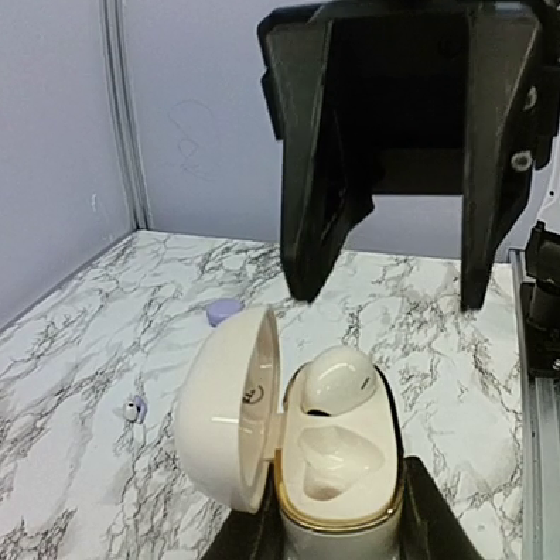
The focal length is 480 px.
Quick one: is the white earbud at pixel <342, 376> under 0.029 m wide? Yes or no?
Yes
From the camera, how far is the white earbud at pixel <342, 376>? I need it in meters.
0.094 m
